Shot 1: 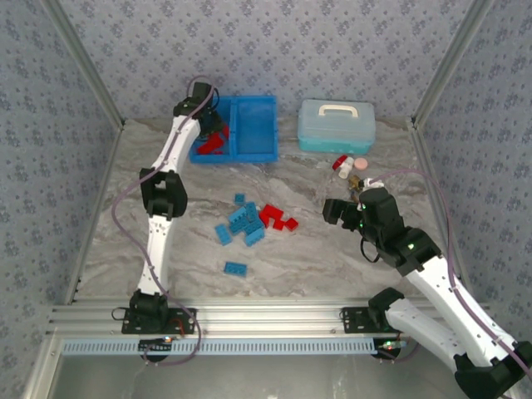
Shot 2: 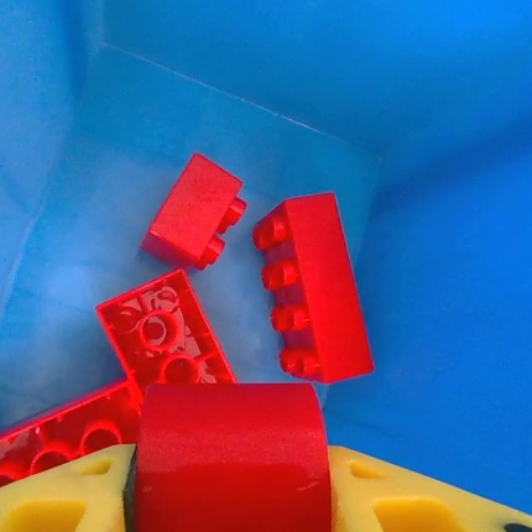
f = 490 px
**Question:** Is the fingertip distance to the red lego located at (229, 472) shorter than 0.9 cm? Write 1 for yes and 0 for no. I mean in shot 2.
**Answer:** 0

